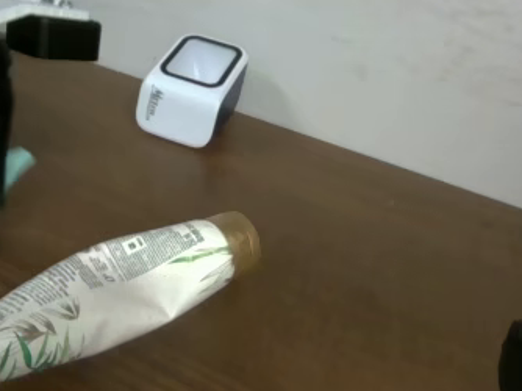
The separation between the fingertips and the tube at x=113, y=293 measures 214 millimetres.
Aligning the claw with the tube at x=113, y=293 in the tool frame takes 74 millimetres to the left and 119 millimetres down.
